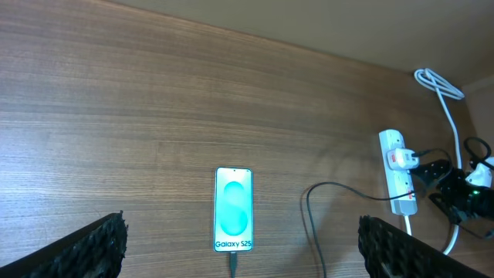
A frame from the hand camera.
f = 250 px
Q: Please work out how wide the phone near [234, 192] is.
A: 71 mm
